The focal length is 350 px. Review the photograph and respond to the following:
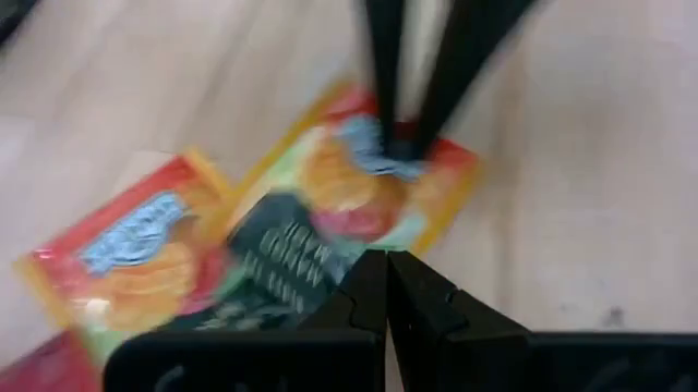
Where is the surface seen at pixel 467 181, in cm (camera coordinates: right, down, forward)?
(3.9, -0.5, 11.8)

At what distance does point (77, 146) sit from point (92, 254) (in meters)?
0.05

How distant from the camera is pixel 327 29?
0.15m

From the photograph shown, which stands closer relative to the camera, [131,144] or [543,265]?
[543,265]

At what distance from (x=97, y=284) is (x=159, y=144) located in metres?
0.05

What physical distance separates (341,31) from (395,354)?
4.99 inches

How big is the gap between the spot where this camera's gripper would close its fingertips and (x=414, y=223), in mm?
15

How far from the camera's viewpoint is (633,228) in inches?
4.23

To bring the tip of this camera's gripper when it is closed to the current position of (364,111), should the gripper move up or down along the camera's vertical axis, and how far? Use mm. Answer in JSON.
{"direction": "up", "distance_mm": 50}

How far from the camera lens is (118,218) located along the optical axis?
0.12 meters

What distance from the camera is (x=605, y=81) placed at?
0.427 feet

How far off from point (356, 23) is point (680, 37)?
0.13 m

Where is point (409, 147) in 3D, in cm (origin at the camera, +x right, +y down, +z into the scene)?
(1.9, -1.7, 11.8)

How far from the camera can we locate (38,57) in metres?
0.16

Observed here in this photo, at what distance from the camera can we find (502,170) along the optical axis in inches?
4.66

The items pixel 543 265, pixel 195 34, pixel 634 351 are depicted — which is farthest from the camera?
pixel 195 34

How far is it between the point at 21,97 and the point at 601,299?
22.6 centimetres

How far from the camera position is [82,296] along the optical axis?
0.364 ft

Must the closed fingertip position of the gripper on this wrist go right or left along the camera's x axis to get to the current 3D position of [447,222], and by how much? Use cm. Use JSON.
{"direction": "right", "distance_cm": 2.0}

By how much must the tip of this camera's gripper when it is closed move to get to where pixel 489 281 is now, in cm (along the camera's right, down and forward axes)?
(3.0, 0.6, -0.5)

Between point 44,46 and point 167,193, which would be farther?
point 44,46

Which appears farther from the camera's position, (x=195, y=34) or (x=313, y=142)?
(x=195, y=34)

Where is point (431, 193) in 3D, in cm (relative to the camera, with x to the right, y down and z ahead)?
(2.7, -0.1, 11.7)

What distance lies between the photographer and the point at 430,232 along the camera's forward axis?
0.11 metres

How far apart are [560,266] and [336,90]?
9.7cm

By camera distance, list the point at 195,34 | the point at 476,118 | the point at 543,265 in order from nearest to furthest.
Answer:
the point at 543,265 → the point at 476,118 → the point at 195,34

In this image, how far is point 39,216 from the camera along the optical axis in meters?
0.12
